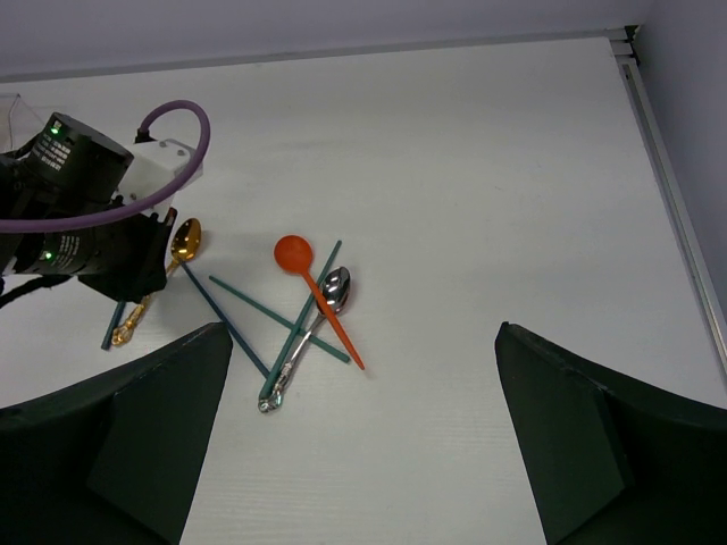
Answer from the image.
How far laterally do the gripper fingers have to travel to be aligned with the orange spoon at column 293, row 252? Roughly 2.9 inches to the left.
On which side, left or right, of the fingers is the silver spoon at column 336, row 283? Left, I think.
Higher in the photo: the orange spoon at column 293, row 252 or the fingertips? The orange spoon at column 293, row 252 is higher in the photo.
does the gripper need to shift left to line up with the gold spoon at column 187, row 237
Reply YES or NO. YES
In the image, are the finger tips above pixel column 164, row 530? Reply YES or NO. YES.
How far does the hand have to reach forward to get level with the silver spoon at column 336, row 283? About 8.2 inches, forward only.
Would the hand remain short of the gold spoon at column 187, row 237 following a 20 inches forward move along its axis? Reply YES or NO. NO
